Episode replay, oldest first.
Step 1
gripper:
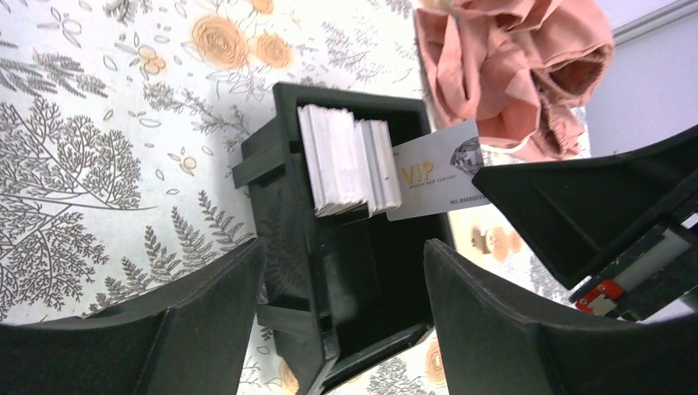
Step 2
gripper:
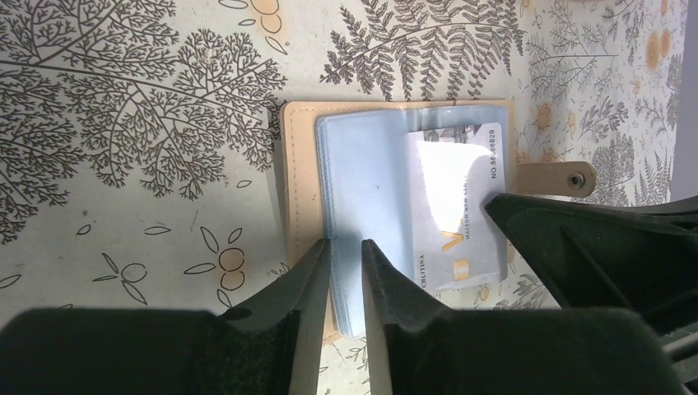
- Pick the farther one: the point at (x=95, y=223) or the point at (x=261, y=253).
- The point at (x=261, y=253).
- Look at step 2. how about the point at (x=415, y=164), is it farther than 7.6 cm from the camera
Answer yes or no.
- Yes.
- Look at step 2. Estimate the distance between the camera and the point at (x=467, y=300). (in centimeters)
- Around 21.7 cm.
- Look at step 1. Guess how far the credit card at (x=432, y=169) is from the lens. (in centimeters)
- Around 23.2 cm.
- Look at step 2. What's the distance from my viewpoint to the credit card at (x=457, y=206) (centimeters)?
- Around 18.4 cm.
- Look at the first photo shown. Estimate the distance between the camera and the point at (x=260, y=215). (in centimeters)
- Around 22.8 cm.
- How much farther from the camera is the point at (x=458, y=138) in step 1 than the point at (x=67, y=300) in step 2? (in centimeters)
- 11.6 cm.
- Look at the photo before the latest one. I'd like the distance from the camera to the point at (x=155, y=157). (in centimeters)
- Around 20.9 cm.
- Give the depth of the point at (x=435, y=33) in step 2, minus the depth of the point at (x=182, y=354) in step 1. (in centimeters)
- 10.4 cm.
